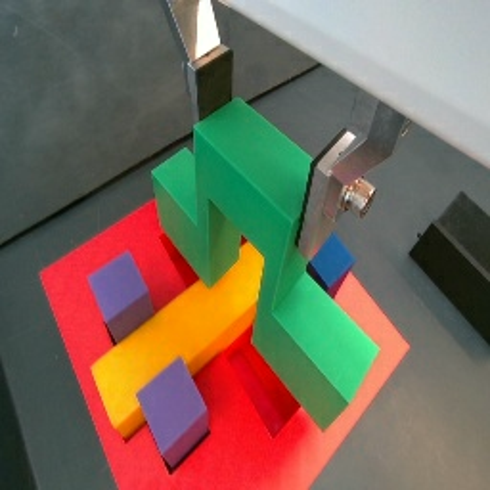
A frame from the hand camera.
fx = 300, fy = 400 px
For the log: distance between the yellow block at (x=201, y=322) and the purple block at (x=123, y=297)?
~57 mm
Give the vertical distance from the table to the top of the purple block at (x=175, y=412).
It reaches 108 mm.
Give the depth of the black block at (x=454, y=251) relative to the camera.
It's roughly 316 mm from the lens.
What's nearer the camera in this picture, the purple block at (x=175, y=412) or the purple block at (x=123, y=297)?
I'd say the purple block at (x=175, y=412).
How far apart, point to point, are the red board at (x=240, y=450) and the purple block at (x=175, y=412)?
It's about 69 mm.
